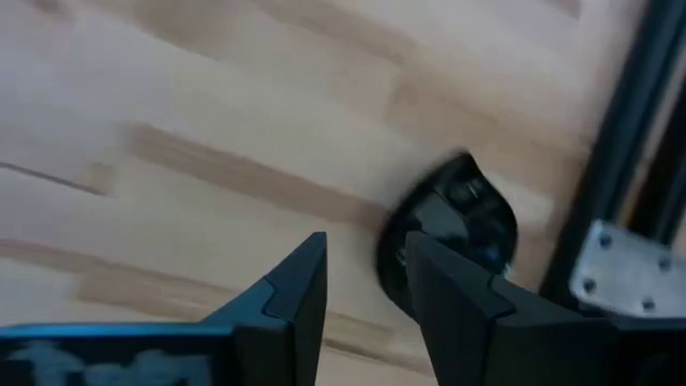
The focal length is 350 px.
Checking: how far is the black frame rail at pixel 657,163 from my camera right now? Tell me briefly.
I'd say 0.237 m.
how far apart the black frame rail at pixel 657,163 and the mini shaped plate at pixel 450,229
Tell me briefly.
0.166 m or so.
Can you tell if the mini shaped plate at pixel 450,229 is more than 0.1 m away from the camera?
yes
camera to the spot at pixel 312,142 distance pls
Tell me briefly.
Its depth is about 0.202 m.
